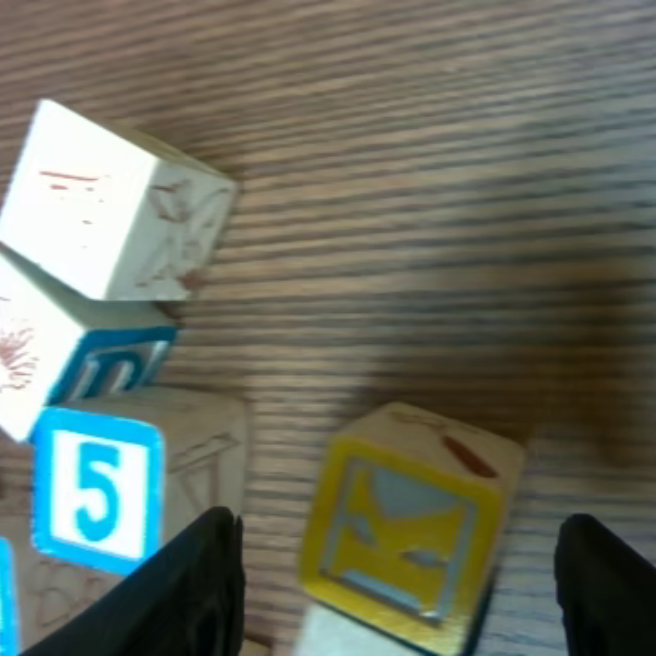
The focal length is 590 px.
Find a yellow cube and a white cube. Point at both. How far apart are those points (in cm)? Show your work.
Yellow cube: pixel (416, 485), depth ≈ 9.4 cm
White cube: pixel (117, 206), depth ≈ 11.0 cm
Gap in the image plane ≈ 7.3 cm
Depth gap = 11.0 - 9.4 = 1.6 cm
Straight-line distance = √(gap in the image plane² + depth gap²) = √(7.3² + 1.6²) = 7.5 cm
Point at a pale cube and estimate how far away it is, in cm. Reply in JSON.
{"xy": [141, 452], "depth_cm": 11.0}
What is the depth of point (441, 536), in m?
0.092
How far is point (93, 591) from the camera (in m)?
0.137
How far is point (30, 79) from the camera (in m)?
0.154
